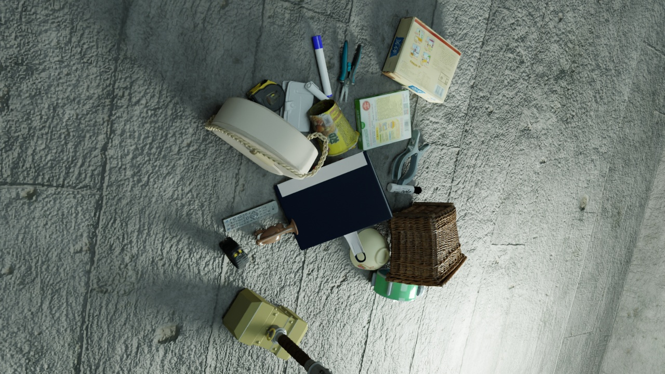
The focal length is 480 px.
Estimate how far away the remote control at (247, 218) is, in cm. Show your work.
Opposite edges: (224, 226), (278, 206)
Physical size across the view ≈ 13.3 cm
Apparent size = √((278 − 224)² + (226 − 206)²) = 58 px
Depth = focal length × physical size ÷ apparent size = 480 × 13.3 ÷ 58 = 110.1 cm
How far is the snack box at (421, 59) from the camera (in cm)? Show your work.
Opposite edges: (432, 29), (410, 90)
Physical size across the view ≈ 17.4 cm
Apparent size = √((432 − 410)² + (90 − 29)²) = 65 px
Depth = focal length × physical size ÷ apparent size = 480 × 17.4 ÷ 65 = 128.5 cm
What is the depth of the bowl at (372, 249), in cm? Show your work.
Opposite edges: (370, 227), (370, 270)
Physical size across the view ≈ 11.7 cm
Apparent size = 270 − 227 = 43 px
Depth = focal length × physical size ÷ apparent size = 480 × 11.7 ÷ 43 = 130.6 cm
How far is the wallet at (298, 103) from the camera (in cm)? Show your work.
Opposite edges: (298, 81), (298, 131)
Physical size across the view ≈ 11.3 cm
Apparent size = 131 − 81 = 50 px
Depth = focal length × physical size ÷ apparent size = 480 × 11.3 ÷ 50 = 108.5 cm
